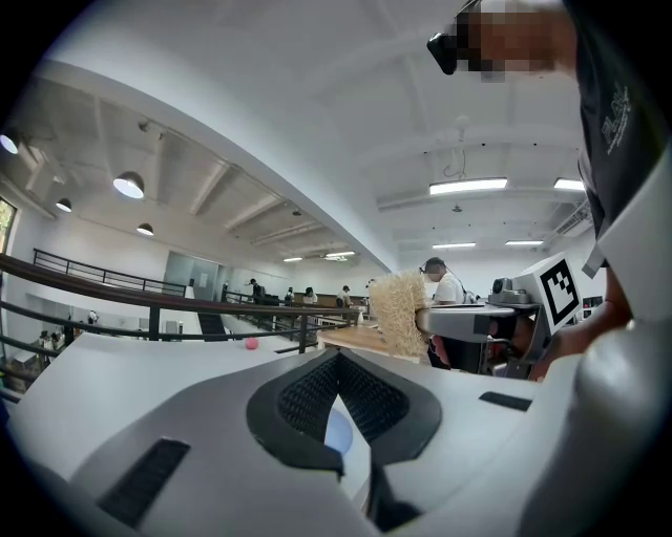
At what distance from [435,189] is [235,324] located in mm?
6228

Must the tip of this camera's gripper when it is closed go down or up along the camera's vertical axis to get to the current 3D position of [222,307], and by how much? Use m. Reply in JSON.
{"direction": "down", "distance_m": 0.184}

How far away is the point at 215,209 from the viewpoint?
456.9 cm

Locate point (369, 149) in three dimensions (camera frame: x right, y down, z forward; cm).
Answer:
(59.7, -221.0, 239.1)

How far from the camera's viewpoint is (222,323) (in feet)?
16.476

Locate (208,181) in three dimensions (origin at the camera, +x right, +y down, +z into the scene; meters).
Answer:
(-3.399, -2.437, 3.235)

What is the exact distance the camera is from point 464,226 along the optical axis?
3.917 m

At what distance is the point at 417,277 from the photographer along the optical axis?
17.4cm

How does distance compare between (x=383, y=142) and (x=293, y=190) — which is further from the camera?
(x=383, y=142)

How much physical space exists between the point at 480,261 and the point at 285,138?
21.876 feet

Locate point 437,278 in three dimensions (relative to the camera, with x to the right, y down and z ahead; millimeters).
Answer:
(1082, 61, 1525)

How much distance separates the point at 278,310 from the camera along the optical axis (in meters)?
1.331

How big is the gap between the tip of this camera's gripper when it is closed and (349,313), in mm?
2401

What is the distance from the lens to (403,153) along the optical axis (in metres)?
2.347

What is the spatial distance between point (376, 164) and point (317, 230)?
3.178 m

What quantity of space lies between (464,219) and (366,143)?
11.392 feet

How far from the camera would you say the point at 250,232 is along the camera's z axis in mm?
6080

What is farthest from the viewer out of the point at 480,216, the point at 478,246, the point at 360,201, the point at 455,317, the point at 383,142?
the point at 478,246

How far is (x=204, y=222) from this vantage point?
5.158 metres

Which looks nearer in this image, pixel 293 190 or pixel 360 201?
pixel 293 190

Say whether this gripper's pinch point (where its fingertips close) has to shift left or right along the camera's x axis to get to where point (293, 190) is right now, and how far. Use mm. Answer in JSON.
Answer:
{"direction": "left", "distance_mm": 449}

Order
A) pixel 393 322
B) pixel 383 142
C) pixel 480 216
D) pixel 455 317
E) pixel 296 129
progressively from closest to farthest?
pixel 455 317 → pixel 393 322 → pixel 296 129 → pixel 383 142 → pixel 480 216

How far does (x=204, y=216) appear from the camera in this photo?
16.355ft

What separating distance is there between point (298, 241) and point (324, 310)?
5.052 meters

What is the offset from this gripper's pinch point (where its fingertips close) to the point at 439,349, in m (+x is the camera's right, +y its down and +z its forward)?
(0.127, 0.047, 0.063)

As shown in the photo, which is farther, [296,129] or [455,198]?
[455,198]

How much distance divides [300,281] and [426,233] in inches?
207.12
